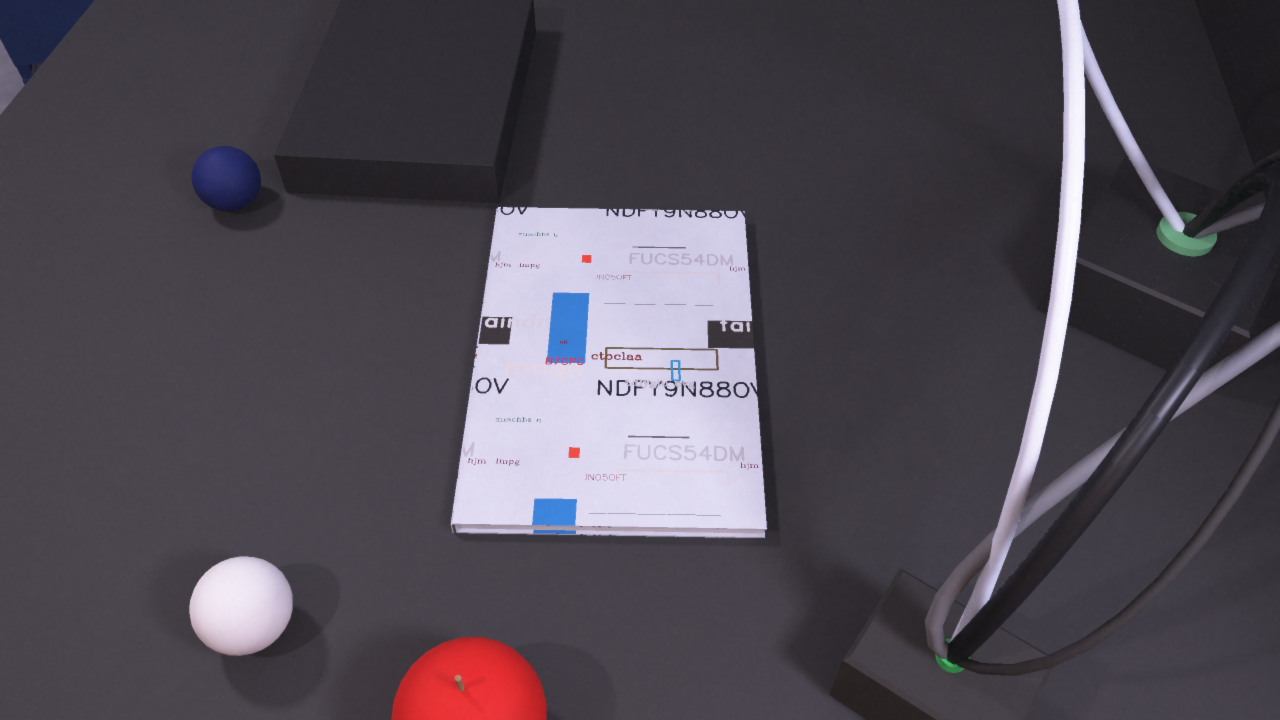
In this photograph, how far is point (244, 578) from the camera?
0.45 m

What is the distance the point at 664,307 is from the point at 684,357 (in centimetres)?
3.8

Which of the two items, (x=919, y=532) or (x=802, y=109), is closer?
(x=919, y=532)

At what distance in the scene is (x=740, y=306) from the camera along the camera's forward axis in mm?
597

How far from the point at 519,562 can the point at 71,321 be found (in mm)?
305

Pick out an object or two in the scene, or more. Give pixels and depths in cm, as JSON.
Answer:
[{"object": "book", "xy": [614, 379], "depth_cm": 56.3}]

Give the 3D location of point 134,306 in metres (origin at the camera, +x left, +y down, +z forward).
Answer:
(0.291, -0.031, 0.605)

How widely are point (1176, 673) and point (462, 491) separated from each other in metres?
0.34

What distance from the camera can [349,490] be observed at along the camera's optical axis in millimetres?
529

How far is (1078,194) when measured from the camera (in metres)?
0.34

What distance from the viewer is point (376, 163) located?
25.30 inches

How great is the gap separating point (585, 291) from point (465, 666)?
252 millimetres

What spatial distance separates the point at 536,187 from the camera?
67.2cm

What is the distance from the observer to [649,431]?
542mm

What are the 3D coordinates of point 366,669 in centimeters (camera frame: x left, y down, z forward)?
(12.2, 13.8, 47.0)

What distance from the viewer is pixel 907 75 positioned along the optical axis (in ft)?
2.46

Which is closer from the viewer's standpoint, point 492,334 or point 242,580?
point 242,580
